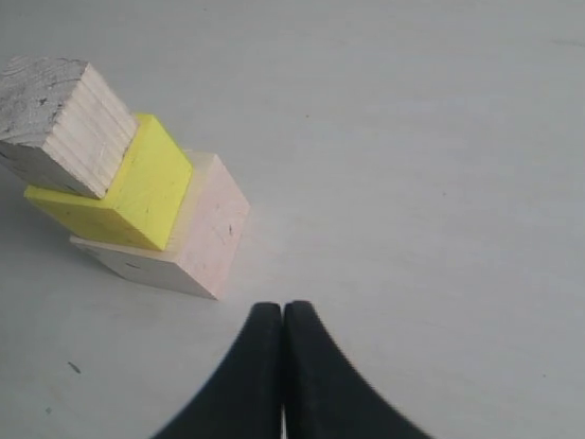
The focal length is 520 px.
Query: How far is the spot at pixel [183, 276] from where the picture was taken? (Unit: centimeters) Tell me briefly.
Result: Estimated at 34.4 centimeters.
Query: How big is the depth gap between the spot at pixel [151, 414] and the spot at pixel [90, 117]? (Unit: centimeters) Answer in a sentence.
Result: That's about 11.7 centimeters.
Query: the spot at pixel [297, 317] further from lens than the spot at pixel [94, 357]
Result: no
